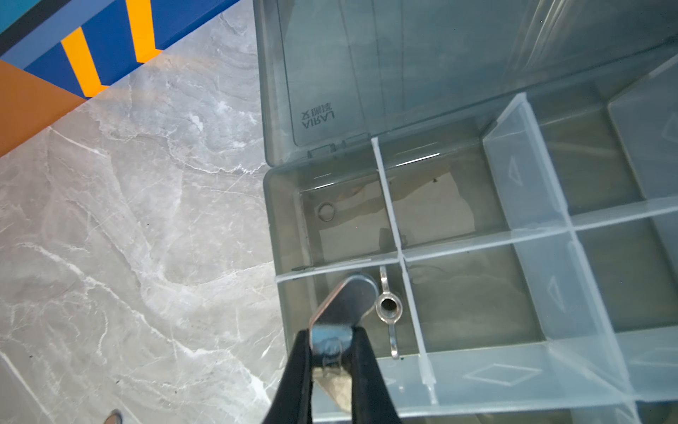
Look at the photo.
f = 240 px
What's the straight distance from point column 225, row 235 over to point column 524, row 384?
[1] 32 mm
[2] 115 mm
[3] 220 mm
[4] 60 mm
3
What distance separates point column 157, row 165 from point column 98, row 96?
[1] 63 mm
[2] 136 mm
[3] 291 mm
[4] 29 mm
2
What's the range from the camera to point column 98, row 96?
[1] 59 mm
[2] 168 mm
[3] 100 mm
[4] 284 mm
4
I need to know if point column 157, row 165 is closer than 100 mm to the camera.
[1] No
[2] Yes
1
